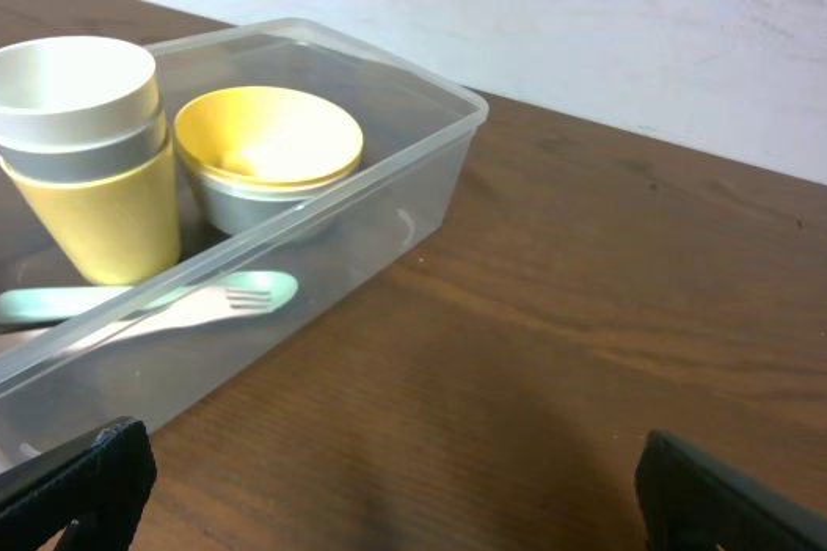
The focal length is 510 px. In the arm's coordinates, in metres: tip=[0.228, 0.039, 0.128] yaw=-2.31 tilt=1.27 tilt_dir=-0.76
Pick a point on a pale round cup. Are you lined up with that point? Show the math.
Pale round cup: at (58, 91)
Going straight down, the gripper lands: below the image
Gap right in the image ≈ -0.150 m
Gap up in the image ≈ 0.178 m
Image right, in the arm's axes = (cos(yaw), sin(yaw)) = (cos(-2.31), sin(-2.31)) = (-0.674, -0.739)
Image up, in the arm's axes = (-sin(yaw), cos(yaw)) = (0.739, -0.674)
Move = gap right × image right + gap up × image up = -0.150 × (-0.674, -0.739) + 0.178 × (0.739, -0.674) = (0.233, -0.009) m
Goal = tip + move = (0.228, 0.039) + (0.233, -0.009) = (0.461, 0.030) m
Length of the move = √(0.233² + (-0.009)²) = 0.233 m
Lined up (within 0.02 m)? 0.233 ≥ 0.02, so no
